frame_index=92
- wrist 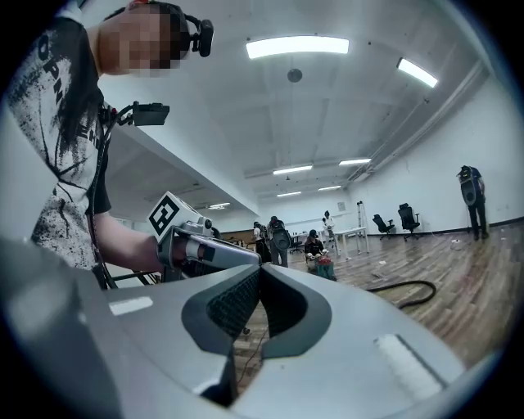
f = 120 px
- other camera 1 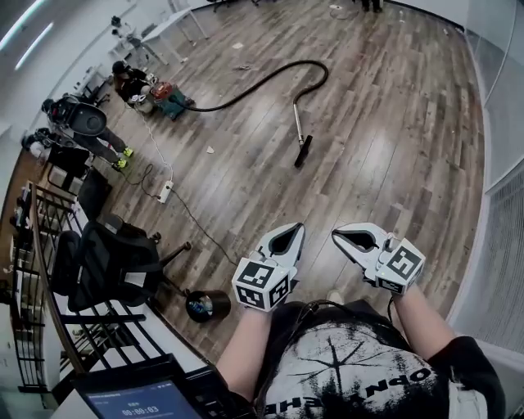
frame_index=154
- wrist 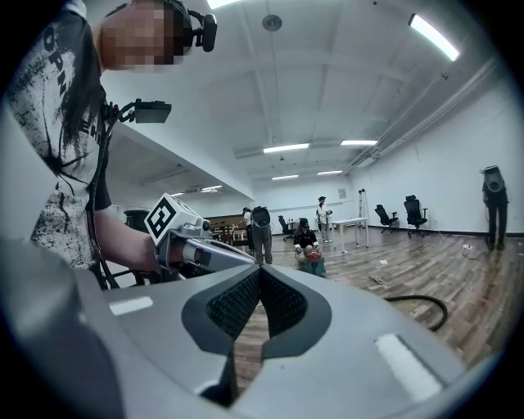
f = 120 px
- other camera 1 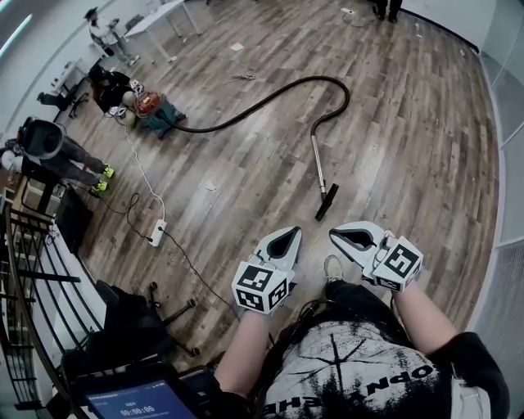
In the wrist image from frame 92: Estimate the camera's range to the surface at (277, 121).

9.2 feet

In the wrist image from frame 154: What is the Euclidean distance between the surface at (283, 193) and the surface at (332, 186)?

7.7 feet

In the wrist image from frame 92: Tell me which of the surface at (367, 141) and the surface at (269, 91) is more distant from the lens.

The surface at (367, 141)

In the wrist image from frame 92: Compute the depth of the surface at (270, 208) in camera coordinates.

20.5 feet

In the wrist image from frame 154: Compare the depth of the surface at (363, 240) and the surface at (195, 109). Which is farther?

The surface at (363, 240)

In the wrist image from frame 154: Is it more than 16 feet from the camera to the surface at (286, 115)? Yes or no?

No

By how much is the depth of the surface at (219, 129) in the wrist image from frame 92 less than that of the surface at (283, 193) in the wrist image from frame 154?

9.4 feet

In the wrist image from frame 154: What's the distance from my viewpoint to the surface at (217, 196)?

20.4 feet

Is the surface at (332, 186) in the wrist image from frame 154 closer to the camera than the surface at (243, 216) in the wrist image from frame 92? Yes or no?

Yes

